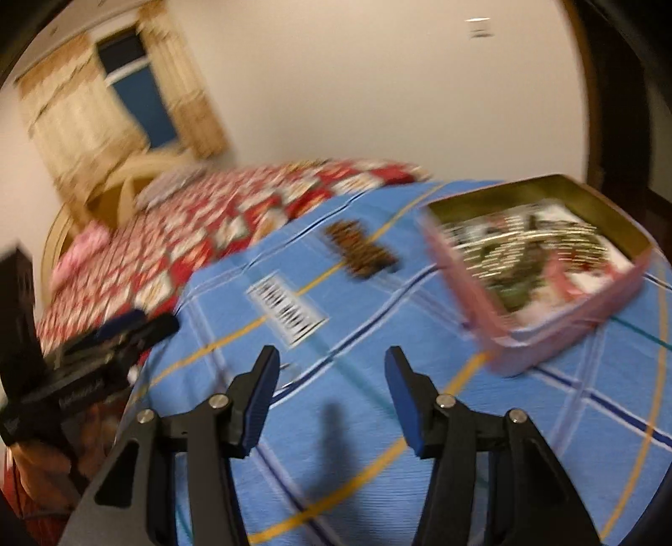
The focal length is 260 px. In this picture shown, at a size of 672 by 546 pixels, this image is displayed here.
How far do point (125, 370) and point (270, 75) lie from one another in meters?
2.14

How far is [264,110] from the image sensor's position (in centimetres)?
175.8

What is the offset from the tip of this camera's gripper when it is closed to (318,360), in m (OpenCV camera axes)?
(-0.007, 0.015, 0.047)

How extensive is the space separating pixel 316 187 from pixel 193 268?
253 mm

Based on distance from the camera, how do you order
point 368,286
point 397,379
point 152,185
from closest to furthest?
point 397,379 < point 368,286 < point 152,185

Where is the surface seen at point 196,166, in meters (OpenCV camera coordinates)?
(-0.941, -0.867, 1.527)

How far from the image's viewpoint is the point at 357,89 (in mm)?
1149

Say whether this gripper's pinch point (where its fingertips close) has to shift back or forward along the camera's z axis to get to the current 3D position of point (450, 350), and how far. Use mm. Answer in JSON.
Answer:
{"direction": "forward", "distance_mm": 21}

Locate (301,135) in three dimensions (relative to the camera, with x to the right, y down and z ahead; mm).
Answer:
(-203, -1155, 1715)

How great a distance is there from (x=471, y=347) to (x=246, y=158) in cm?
238.6

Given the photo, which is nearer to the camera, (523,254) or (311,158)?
(523,254)

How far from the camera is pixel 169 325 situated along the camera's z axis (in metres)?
0.15

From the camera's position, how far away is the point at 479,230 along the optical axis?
211mm

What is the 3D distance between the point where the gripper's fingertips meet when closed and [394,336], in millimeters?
62

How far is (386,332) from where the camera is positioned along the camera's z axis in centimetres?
17.7

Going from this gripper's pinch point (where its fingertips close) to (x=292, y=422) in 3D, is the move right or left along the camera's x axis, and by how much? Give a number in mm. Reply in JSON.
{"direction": "left", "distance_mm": 23}

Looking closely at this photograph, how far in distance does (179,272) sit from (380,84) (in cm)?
136.2

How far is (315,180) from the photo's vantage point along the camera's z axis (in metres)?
0.47

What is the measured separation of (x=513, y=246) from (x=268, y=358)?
18.1 centimetres

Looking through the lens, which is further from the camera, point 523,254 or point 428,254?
point 428,254

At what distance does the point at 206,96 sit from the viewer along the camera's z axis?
1.53 meters

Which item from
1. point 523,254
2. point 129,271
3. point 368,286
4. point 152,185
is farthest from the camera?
point 152,185

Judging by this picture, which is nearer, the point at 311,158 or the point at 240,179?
the point at 240,179

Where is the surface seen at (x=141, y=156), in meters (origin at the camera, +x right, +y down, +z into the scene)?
(-1.461, -1.025, 1.423)

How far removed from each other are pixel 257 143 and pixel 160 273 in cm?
209.5

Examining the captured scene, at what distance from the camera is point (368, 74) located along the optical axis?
3.403ft

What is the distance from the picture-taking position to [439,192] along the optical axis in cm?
28.4
